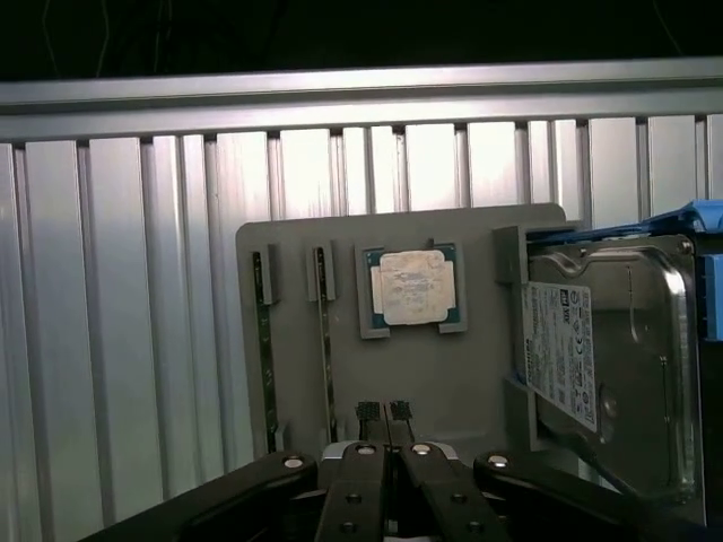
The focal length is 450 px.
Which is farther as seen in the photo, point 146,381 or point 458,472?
point 146,381

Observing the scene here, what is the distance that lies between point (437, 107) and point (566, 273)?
0.462ft

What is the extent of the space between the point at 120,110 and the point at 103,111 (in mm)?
11

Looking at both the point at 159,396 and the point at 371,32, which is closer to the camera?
the point at 159,396

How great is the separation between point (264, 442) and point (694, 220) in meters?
0.236

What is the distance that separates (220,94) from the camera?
276mm

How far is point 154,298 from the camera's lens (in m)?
0.280

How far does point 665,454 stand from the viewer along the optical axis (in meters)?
0.145

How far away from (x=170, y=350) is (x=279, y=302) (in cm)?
7.8

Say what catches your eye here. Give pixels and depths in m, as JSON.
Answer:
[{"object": "grey tray", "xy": [452, 379], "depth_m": 0.278}, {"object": "hard drive", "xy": [610, 361], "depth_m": 0.172}, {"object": "silver processor chip", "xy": [411, 289], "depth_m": 0.263}]

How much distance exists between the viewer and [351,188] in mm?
282

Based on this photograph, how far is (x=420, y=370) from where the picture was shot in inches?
10.91

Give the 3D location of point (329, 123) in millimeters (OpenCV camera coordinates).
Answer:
(-20, -97, 281)

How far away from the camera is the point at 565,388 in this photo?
209 millimetres

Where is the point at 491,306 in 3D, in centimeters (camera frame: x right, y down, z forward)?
(8.2, 1.9, 27.8)

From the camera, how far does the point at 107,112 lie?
0.913 feet

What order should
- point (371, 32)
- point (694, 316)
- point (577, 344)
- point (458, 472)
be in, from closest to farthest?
point (458, 472)
point (694, 316)
point (577, 344)
point (371, 32)

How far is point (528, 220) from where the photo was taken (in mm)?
279
